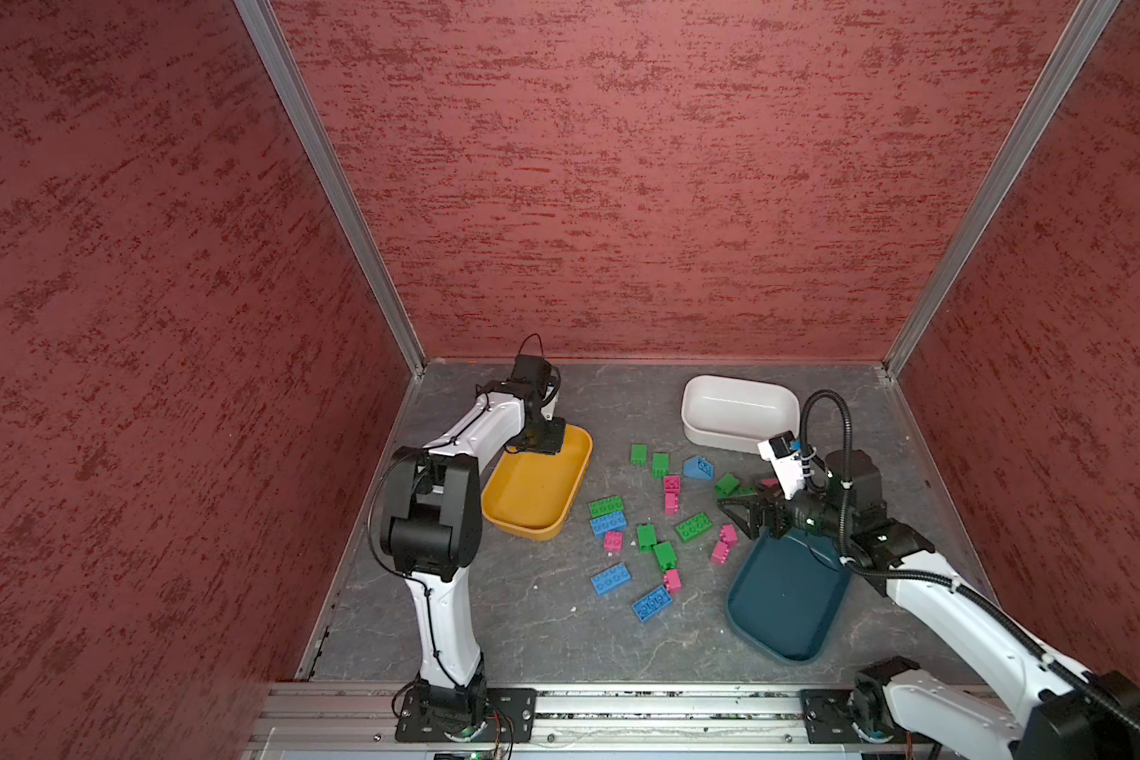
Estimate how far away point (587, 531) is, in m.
0.95
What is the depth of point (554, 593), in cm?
87.8
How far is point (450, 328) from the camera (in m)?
1.21
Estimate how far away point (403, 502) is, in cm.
54.4
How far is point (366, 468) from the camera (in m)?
1.07
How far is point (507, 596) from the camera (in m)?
0.87
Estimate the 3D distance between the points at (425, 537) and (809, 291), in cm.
94.4
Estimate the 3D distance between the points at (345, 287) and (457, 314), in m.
0.25
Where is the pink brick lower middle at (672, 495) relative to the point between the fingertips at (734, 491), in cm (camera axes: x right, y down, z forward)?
-8.8, 3.5, 16.7
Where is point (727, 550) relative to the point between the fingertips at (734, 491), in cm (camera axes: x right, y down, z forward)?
0.7, 12.3, 9.6
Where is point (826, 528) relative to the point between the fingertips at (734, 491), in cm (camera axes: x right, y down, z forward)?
10.1, 3.0, -12.7
